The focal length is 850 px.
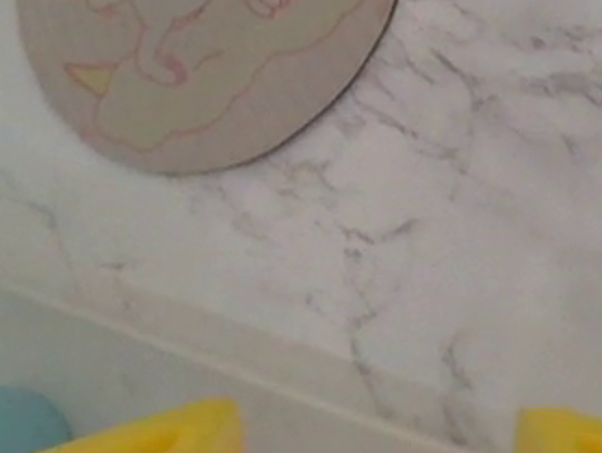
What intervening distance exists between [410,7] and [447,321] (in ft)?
0.367

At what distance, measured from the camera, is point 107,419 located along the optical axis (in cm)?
35.5

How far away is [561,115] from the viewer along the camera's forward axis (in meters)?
0.277

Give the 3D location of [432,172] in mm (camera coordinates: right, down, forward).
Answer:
(46, -19, 298)

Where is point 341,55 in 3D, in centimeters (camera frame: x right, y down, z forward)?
(1.5, -6.3, 30.9)

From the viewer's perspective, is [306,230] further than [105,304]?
No

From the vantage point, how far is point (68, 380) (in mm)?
363

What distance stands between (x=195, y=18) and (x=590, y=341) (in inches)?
7.52

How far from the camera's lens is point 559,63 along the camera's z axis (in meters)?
0.277

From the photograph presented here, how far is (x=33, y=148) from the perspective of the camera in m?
0.374

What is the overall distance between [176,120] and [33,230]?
3.29 inches

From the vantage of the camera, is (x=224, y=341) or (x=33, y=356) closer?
(x=224, y=341)

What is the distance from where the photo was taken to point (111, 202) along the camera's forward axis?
0.357m

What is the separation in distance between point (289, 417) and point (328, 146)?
0.099 m

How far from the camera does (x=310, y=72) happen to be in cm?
31.4

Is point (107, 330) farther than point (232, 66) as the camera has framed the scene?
Yes

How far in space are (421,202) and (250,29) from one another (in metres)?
0.095

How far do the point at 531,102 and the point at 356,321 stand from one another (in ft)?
0.326

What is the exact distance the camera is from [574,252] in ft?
0.910

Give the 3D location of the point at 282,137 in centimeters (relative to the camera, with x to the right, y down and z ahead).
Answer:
(-0.7, -3.4, 31.9)

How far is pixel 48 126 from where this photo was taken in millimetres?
371
